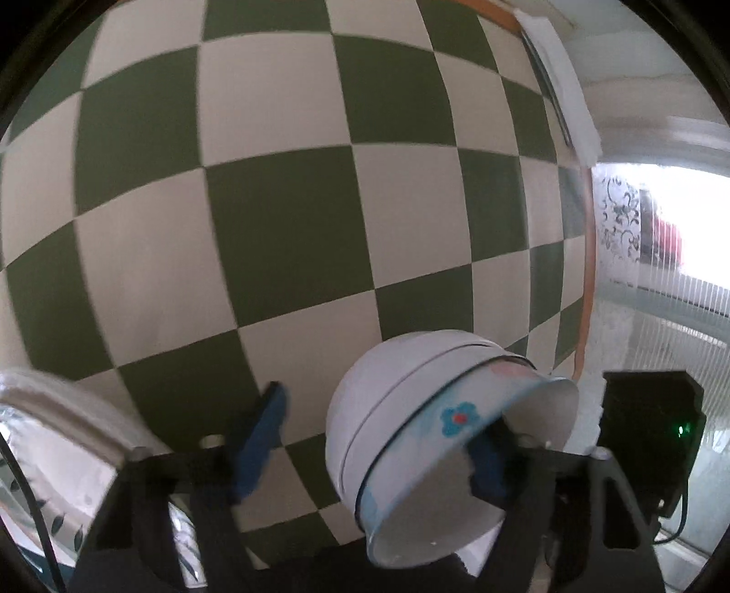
1. How far is pixel column 476, row 327 from me, looking through this camera (meters)?
0.22
2. Q: distance between pixel column 228, row 377 and pixel column 194, row 361 (meters)?
0.02
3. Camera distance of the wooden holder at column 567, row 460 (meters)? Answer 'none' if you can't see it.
none
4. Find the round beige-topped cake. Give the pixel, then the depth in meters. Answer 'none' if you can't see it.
none
5. Is there a green-and-white checked cloth in view? (Y/N)
Y
